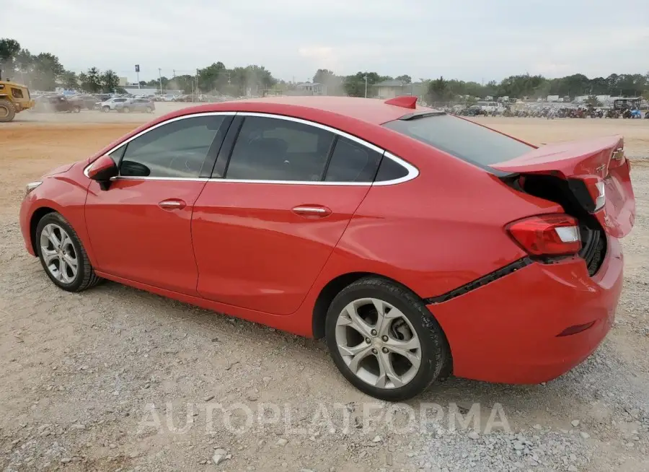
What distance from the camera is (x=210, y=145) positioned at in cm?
345

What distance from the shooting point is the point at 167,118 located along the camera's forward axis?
374 cm

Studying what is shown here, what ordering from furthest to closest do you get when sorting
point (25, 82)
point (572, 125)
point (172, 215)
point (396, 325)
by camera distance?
point (25, 82) → point (572, 125) → point (172, 215) → point (396, 325)

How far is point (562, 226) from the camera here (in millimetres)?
2355

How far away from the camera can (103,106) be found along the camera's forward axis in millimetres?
44875

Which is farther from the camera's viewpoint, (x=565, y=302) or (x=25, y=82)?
(x=25, y=82)

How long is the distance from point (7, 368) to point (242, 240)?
168 cm

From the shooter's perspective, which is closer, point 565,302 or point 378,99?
point 565,302

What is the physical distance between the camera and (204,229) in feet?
10.8

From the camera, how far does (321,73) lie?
49.9 metres

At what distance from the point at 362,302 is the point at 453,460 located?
87 centimetres

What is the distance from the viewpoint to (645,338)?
363 cm

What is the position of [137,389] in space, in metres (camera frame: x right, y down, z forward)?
(-1.08, 0.88, 3.05)

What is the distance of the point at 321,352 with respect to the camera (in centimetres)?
349

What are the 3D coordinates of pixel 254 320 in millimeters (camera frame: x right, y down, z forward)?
(-440, 536, 3357)

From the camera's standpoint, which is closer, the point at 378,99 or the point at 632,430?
the point at 632,430

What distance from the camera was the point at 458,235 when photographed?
97.1 inches

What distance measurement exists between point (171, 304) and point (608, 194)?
3154mm

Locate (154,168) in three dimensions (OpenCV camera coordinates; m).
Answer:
(-1.18, -0.47, 3.69)

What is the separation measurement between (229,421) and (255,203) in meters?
1.20

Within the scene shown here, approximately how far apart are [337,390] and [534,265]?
1.34 metres

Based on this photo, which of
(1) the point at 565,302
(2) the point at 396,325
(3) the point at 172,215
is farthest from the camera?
(3) the point at 172,215

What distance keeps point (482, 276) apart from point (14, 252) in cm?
504
